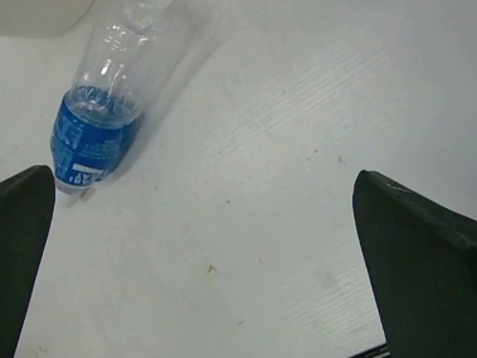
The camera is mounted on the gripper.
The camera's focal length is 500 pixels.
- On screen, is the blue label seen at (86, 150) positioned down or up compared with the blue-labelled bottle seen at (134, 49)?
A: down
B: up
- A: down
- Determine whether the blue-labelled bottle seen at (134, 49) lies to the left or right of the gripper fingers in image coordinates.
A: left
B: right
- A: left
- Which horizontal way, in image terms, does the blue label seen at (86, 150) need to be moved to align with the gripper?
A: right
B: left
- A: right
